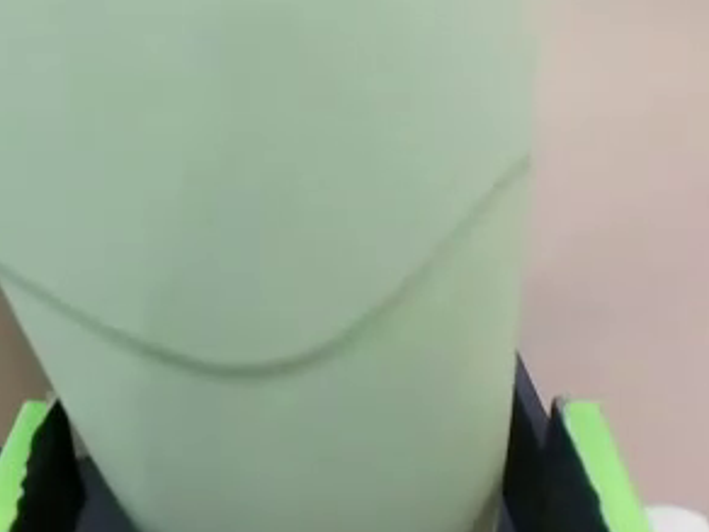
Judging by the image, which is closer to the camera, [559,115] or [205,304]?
[205,304]

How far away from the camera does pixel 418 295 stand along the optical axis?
95mm

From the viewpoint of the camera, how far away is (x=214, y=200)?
0.255 feet

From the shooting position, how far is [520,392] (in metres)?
0.22

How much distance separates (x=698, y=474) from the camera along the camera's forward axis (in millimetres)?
203

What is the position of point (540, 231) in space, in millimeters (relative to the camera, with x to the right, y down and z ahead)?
(63, -11, 291)

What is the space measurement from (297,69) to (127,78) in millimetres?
14

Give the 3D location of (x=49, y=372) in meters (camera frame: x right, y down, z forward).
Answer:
(-0.041, 0.015, 0.113)

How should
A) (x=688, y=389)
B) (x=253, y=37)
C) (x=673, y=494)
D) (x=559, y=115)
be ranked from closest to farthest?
1. (x=253, y=37)
2. (x=673, y=494)
3. (x=688, y=389)
4. (x=559, y=115)

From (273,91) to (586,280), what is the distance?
0.21 m

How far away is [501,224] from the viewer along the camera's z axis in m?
0.10

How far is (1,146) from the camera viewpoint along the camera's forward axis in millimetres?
77

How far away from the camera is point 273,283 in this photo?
0.09 m

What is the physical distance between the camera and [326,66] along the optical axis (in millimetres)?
71

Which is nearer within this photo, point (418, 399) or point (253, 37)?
point (253, 37)

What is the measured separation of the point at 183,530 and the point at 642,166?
9.72 inches

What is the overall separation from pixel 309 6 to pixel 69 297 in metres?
0.04

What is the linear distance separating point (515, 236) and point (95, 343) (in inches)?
2.07

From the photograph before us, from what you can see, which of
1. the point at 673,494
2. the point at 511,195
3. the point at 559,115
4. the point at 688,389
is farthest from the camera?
the point at 559,115

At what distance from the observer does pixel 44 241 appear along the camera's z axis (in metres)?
0.09

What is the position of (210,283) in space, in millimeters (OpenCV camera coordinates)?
(-14, 2, 85)

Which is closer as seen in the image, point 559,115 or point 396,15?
point 396,15

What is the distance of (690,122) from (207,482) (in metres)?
0.29
